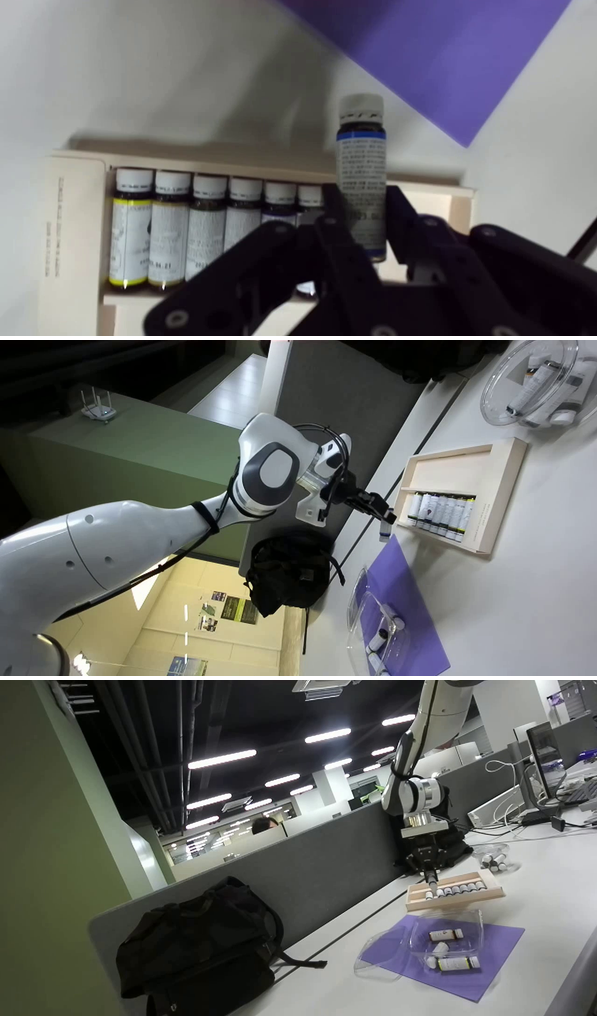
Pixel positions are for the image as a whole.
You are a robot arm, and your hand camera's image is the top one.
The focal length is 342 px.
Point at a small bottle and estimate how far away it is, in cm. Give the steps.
Pixel: (362, 159)
Edges: (336, 178), (386, 178)
Span in pixels = 386 - 336 = 50 px
Real span ≈ 2.3 cm
Distance from the camera = focal length * real span / span in pixels = 342 * 2.3 / 50 = 15.7 cm
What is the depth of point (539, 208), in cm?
27.9
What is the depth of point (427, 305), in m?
0.088
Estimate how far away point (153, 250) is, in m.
0.225
